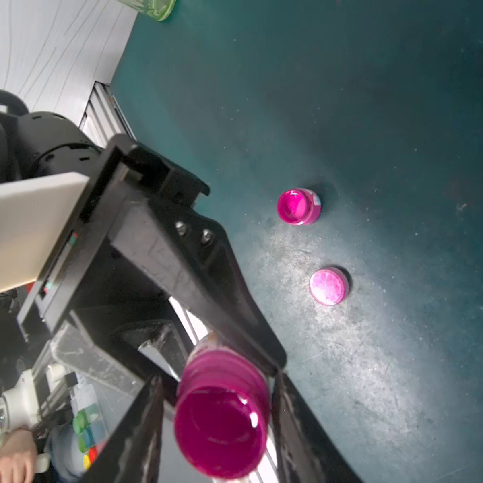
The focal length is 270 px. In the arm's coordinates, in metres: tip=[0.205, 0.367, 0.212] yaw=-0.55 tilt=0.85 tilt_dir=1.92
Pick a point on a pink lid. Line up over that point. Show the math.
Pink lid: pixel (329, 285)
Where the gripper would land: (213, 390)
Error right in the picture: about -0.025 m (measured in the arm's xy plane; from this camera angle, the point appears right of the landing spot)
Error up in the picture: about 0.010 m
Picture right, in the arm's axes = (cos(yaw), sin(yaw)) = (cos(-0.55), sin(-0.55)) = (0.853, -0.523)
Picture up, in the arm's axes = (-sin(yaw), cos(yaw)) = (0.523, 0.853)
Move = error right * picture right + error up * picture up = -0.025 * (0.853, -0.523) + 0.010 * (0.523, 0.853) = (-0.016, 0.022) m
Target = tip + move = (0.205, 0.367) + (-0.016, 0.022) = (0.189, 0.389) m
Distance to move = sqrt((-0.016)^2 + 0.022^2) = 0.027 m
Lined up to begin with (within 0.02 m)? 0.027 >= 0.02, so no
